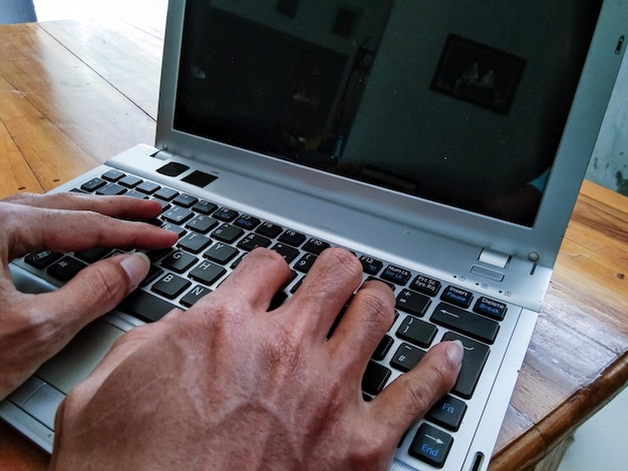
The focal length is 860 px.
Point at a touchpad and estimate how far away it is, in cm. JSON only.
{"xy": [79, 356], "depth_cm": 39.0}
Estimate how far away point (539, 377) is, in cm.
41.2
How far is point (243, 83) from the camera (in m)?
0.496
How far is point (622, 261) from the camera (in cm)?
50.2
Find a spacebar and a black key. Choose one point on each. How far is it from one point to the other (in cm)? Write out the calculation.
Spacebar: at (145, 306), depth: about 41.0 cm
Black key: at (465, 323), depth: about 40.3 cm
Gap across the image: about 15.1 cm
Depth gap = 41.0 - 40.3 = 0.7 cm
Total distance = sqrt(gap across the image^2 + depth gap^2) = sqrt(15.1^2 + 0.7^2) = 15.1 cm
